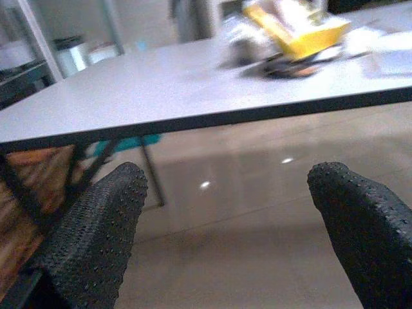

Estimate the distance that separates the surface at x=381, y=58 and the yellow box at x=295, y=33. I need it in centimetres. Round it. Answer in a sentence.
The distance of the surface at x=381, y=58 from the yellow box at x=295, y=33 is about 12 cm.
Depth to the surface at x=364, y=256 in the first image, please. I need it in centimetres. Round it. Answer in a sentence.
Relative to the camera, the surface at x=364, y=256 in the first image sits at a depth of 7 cm.
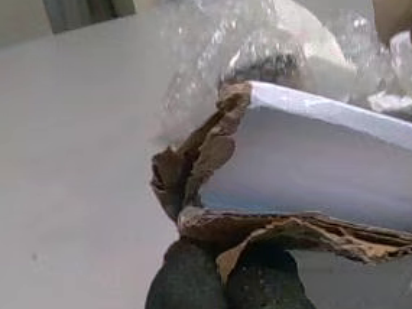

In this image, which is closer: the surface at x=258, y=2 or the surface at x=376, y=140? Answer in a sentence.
Of the surface at x=376, y=140 and the surface at x=258, y=2, the one nearer the lens is the surface at x=376, y=140.
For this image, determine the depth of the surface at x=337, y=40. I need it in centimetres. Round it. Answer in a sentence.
Seen from the camera, the surface at x=337, y=40 lies at a depth of 27 cm.
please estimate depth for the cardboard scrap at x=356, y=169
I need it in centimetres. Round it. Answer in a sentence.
The z-distance from the camera to the cardboard scrap at x=356, y=169 is 10 cm.
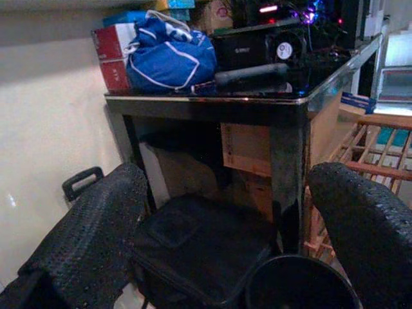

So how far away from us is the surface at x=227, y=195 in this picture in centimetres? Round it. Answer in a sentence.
The camera's distance to the surface at x=227, y=195 comes out to 95 cm.
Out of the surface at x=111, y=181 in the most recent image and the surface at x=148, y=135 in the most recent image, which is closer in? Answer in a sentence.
Checking the surface at x=111, y=181 in the most recent image against the surface at x=148, y=135 in the most recent image, the one with less depth is the surface at x=111, y=181 in the most recent image.
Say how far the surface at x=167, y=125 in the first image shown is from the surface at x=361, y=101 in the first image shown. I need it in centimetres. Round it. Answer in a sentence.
The real-world distance between the surface at x=167, y=125 in the first image shown and the surface at x=361, y=101 in the first image shown is approximately 24 cm.
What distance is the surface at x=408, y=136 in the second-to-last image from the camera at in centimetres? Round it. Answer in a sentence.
In camera coordinates, the surface at x=408, y=136 in the second-to-last image has a depth of 10 cm.
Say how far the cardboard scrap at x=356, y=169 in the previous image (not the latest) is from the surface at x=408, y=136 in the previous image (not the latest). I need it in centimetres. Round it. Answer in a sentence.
Measured point to point, the cardboard scrap at x=356, y=169 in the previous image (not the latest) and the surface at x=408, y=136 in the previous image (not the latest) are 1 cm apart.
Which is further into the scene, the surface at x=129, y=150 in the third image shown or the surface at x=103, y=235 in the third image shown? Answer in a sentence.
Of the surface at x=129, y=150 in the third image shown and the surface at x=103, y=235 in the third image shown, the more remote from the camera is the surface at x=129, y=150 in the third image shown.
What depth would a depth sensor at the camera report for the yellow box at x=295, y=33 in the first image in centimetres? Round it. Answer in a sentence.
Along the camera's viewing axis, the yellow box at x=295, y=33 in the first image is 38 cm out.
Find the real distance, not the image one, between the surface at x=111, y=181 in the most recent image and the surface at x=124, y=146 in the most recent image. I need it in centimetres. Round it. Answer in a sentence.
The actual distance between the surface at x=111, y=181 in the most recent image and the surface at x=124, y=146 in the most recent image is close to 95 cm.
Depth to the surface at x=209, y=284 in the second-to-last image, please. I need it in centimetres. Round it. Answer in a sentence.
The camera's distance to the surface at x=209, y=284 in the second-to-last image comes out to 8 cm.
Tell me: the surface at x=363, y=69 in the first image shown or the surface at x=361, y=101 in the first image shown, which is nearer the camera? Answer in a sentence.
When the surface at x=363, y=69 in the first image shown and the surface at x=361, y=101 in the first image shown are compared by distance to the camera, the closer is the surface at x=361, y=101 in the first image shown.
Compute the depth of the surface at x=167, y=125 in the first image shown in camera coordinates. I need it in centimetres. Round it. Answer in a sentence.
The surface at x=167, y=125 in the first image shown sits 34 cm from the camera.
